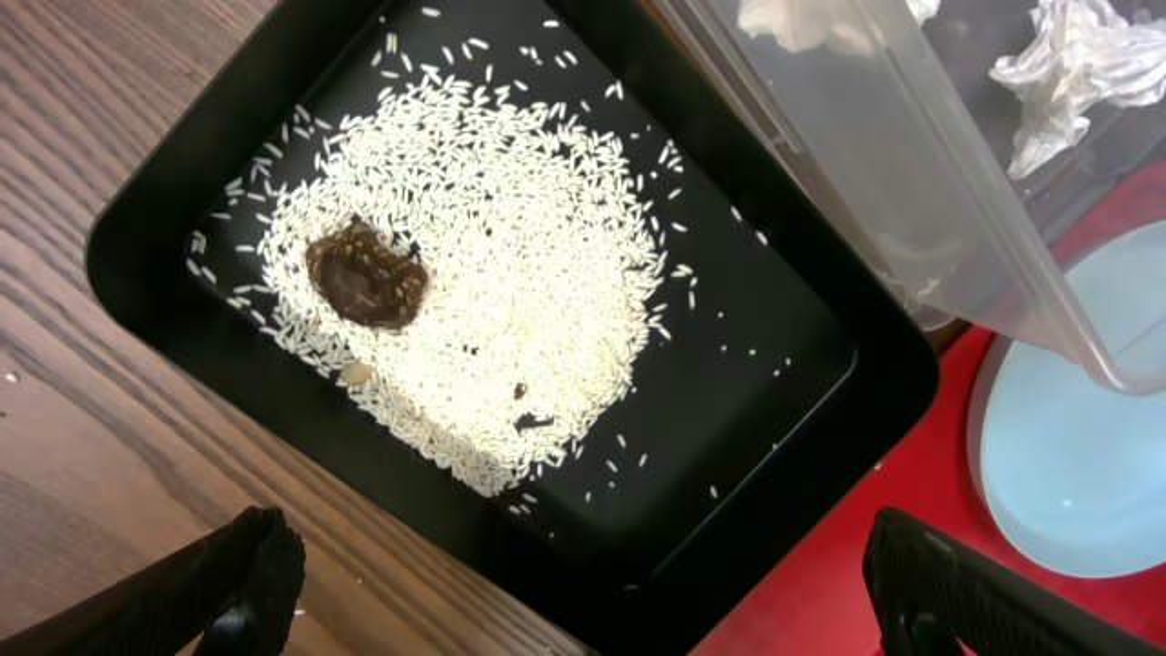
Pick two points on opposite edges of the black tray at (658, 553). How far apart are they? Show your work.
True size ≈ 26.7 cm
Edge pixels: (242, 49), (810, 526)
Size in pixels = √((810 − 242)² + (526 − 49)²) = 742 px
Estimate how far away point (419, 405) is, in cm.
24.5
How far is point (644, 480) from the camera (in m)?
0.273
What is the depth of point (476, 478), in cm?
25.8
